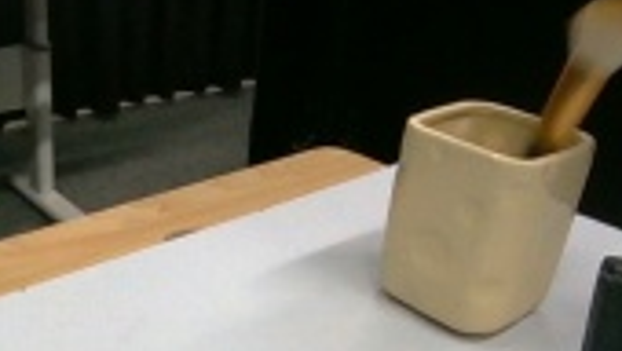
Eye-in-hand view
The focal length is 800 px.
Distance, the spot at (1, 235) to the cup seen at (481, 217)?
Answer:
Straight line: 161.5 cm.
How much is the distance from the spot at (104, 330) to the spot at (96, 341)?
Answer:
I get 1.0 cm.
does the cup seen at (481, 217) exceed 100 cm in distance from the camera
Answer:
no
